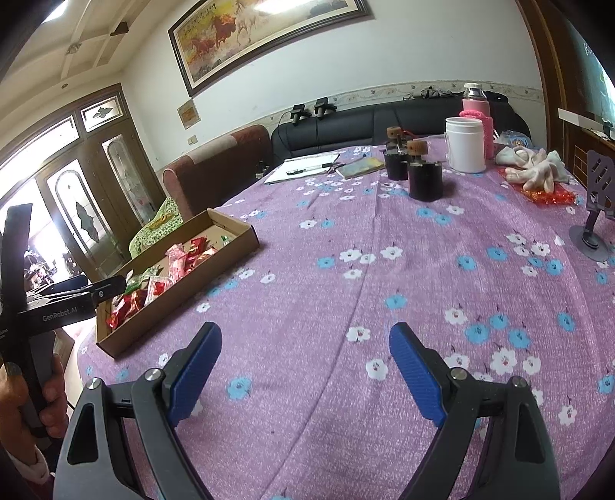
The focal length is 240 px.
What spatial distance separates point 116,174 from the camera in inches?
88.96

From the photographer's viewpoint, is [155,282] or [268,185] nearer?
[155,282]

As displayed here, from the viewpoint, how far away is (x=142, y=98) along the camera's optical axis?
2.035 metres

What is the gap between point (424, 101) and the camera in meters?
1.110

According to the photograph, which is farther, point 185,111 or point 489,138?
point 185,111

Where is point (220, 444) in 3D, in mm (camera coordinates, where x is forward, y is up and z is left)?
(135, -147, 68)

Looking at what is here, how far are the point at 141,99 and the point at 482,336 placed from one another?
376.7 centimetres

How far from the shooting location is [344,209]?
0.374m

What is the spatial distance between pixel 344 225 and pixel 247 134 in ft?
5.601

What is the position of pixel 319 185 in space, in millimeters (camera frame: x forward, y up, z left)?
(515, 167, -31)

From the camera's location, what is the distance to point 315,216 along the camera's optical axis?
38.5 cm

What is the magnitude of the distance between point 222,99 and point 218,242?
6.983ft

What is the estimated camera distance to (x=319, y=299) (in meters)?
0.242

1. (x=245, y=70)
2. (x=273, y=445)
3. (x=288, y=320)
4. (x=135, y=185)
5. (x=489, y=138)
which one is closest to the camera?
(x=273, y=445)

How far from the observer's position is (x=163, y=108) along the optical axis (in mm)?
2062

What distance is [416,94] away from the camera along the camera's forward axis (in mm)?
1185

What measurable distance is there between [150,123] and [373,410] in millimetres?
3611

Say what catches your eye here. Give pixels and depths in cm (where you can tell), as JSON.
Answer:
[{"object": "purple flowered cloth", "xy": [384, 292], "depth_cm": 22.2}, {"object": "framed horse painting", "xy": [265, 35]}, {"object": "pink flask", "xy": [476, 114], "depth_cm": 34.1}, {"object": "white tub", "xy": [465, 144], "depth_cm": 33.7}]
